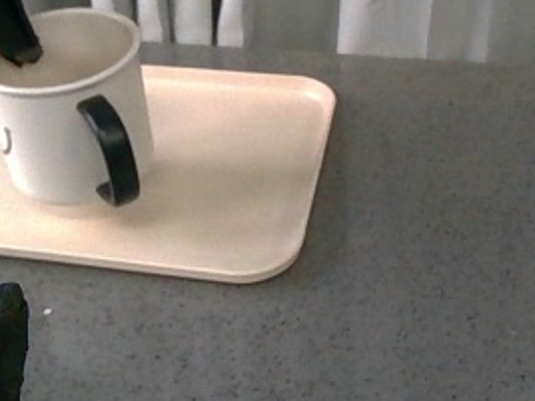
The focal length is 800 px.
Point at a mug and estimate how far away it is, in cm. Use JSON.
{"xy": [72, 114], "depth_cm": 42.6}
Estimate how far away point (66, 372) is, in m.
0.396
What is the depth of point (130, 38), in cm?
46.2
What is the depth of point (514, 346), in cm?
40.8
